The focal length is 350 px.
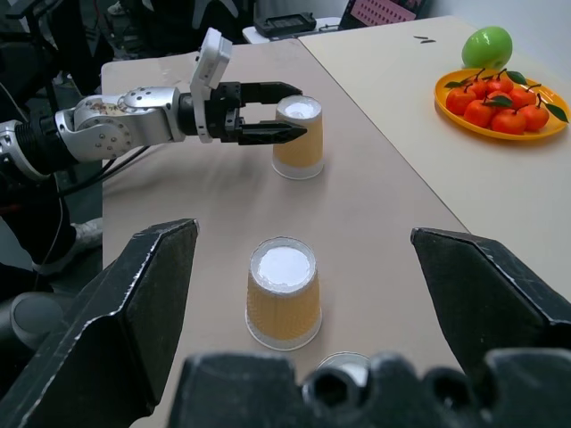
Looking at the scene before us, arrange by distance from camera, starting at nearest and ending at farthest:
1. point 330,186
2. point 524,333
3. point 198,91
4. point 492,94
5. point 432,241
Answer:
point 524,333
point 432,241
point 198,91
point 330,186
point 492,94

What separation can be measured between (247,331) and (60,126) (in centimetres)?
27.6

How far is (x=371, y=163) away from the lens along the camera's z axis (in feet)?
1.534

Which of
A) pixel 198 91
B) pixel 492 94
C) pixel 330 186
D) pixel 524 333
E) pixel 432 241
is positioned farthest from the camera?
pixel 492 94

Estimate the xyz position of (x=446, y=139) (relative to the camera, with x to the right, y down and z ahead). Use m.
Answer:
(0.233, -0.105, 0.503)

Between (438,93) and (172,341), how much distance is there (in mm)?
594

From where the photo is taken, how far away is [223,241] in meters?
0.374

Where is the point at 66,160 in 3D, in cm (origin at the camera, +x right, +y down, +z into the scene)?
(-22.8, -5.5, 36.9)

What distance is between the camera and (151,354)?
6.6cm

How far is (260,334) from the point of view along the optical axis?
11.38 inches

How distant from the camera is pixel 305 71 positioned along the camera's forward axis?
64.4 centimetres

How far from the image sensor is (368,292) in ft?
1.097

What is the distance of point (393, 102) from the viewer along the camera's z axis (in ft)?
1.873

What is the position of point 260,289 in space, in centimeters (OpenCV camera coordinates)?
(-1.6, 5.5, 25.3)

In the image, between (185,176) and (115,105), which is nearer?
(115,105)

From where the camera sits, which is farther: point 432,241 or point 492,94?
point 492,94

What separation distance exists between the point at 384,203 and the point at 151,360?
0.382m

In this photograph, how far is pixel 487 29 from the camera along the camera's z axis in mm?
592

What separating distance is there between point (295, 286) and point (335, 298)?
94 mm

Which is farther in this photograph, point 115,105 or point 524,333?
point 115,105

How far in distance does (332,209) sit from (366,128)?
0.177 metres

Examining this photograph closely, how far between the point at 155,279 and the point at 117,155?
0.356m

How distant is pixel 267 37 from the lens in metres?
1.122
